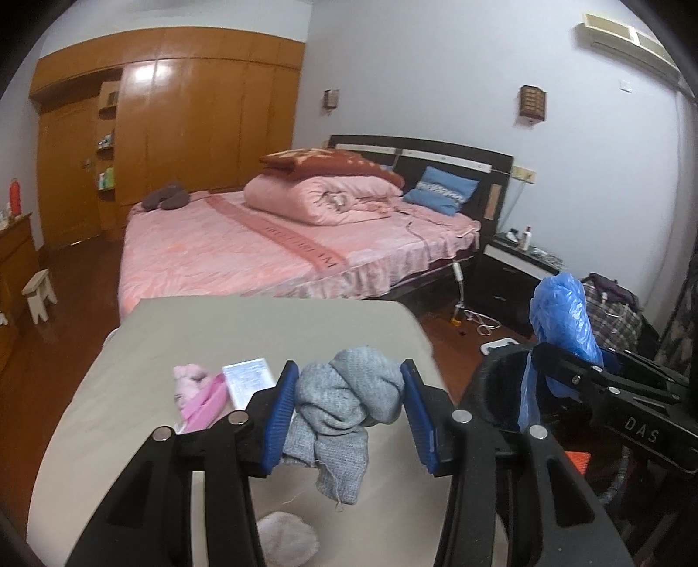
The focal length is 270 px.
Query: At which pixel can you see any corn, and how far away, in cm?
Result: I don't see the corn anywhere in the frame.
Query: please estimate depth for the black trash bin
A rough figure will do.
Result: 39cm from the camera.
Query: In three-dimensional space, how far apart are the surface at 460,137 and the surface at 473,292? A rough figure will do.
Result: Estimated: 117cm.
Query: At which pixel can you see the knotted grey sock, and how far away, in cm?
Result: 344,405, 10cm
